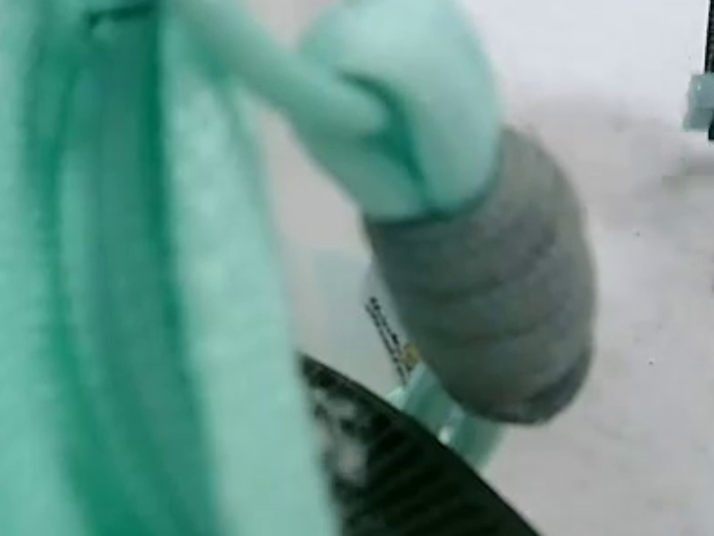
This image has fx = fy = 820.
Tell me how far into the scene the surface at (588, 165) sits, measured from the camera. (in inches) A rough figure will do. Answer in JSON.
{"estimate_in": 13}
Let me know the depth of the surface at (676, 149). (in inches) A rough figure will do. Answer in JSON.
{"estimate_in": 13}
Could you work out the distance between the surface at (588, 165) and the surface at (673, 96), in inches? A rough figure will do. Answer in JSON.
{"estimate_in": 2}
